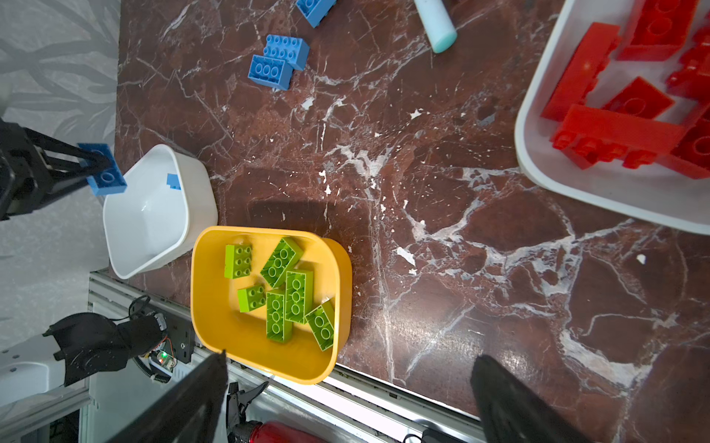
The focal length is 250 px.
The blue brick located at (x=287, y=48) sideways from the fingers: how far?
7.7 cm to the left
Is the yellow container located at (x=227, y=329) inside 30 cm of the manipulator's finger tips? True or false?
false
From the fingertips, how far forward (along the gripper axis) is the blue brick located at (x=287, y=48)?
35.8 cm
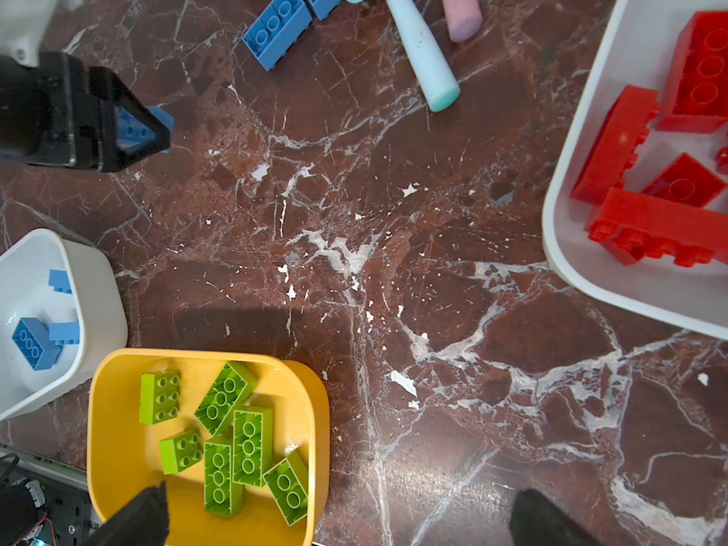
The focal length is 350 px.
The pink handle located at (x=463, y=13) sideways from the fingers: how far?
10.6 cm to the right
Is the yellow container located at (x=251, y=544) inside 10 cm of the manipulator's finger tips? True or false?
false
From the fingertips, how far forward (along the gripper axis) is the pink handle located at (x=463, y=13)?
28.1 cm
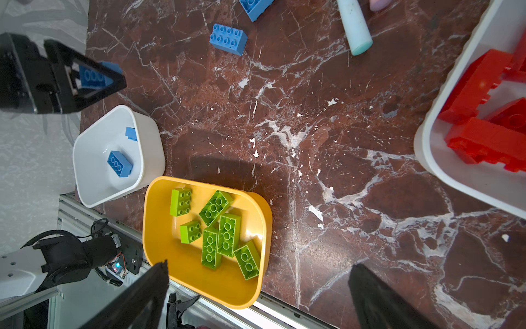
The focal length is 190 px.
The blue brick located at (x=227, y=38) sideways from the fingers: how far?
4.5 cm to the left
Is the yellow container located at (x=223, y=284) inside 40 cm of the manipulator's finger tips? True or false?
true
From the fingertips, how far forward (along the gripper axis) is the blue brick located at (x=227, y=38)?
32.3 cm
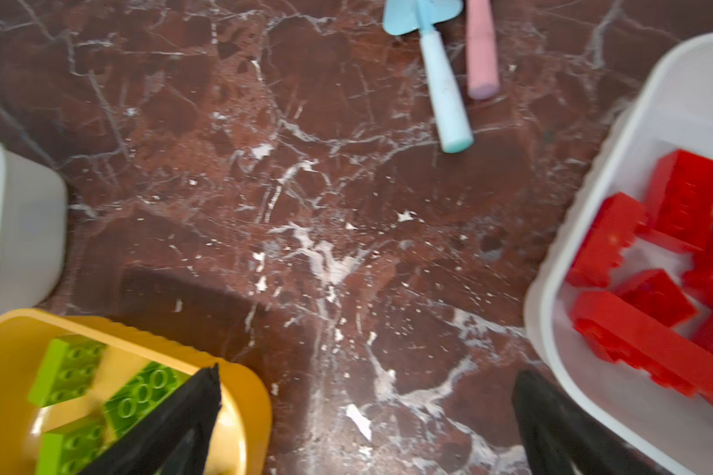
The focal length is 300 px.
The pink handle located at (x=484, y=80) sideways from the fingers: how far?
10.8 cm to the right
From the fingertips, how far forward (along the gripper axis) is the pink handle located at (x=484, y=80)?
21.3 cm
